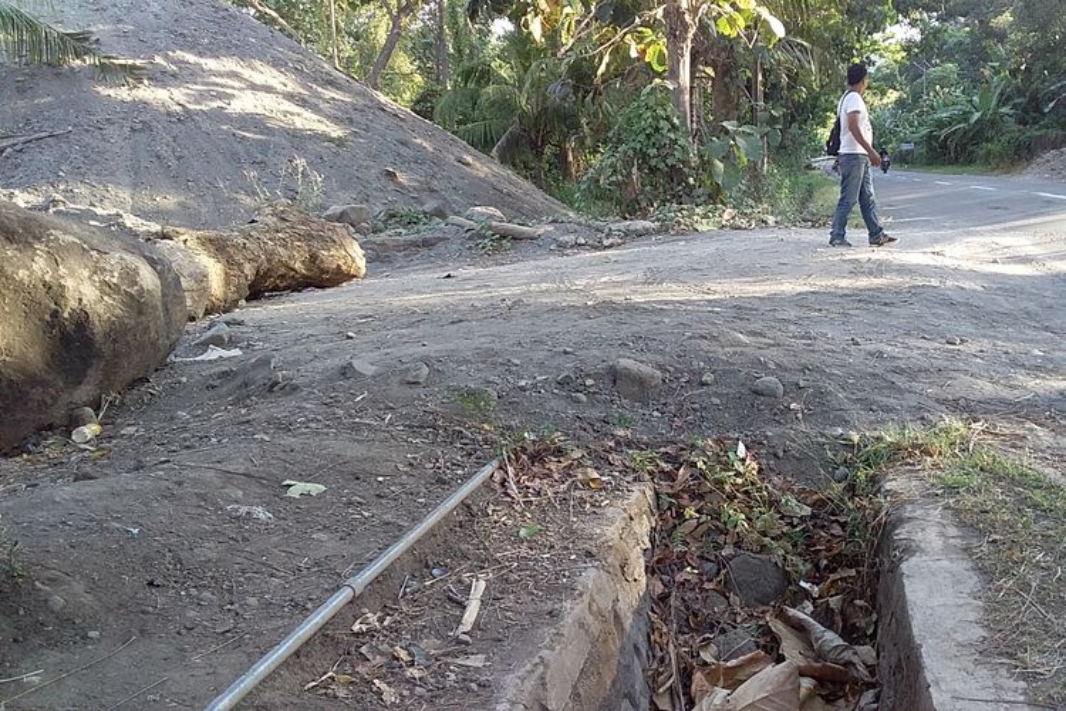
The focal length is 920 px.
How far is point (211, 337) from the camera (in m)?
5.14
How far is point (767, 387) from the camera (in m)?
3.72
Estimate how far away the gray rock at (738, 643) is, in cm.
288.5
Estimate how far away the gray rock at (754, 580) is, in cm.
307.6
